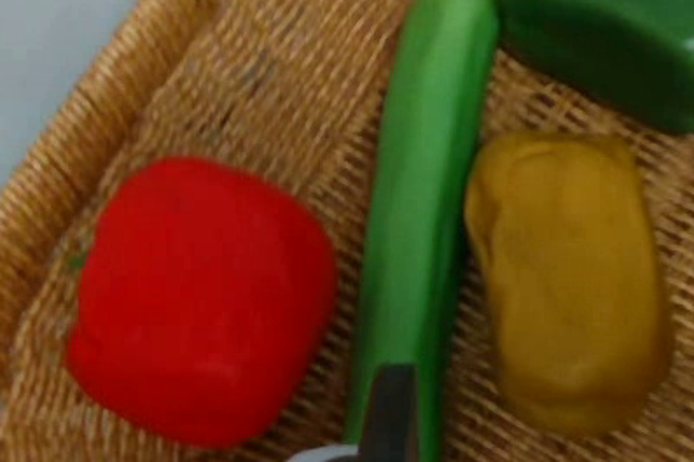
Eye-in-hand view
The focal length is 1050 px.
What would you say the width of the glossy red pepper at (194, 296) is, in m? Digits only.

0.06

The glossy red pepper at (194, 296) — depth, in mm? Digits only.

271

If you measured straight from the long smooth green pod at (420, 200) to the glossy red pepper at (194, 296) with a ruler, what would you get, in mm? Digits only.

77

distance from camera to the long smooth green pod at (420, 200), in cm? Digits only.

32

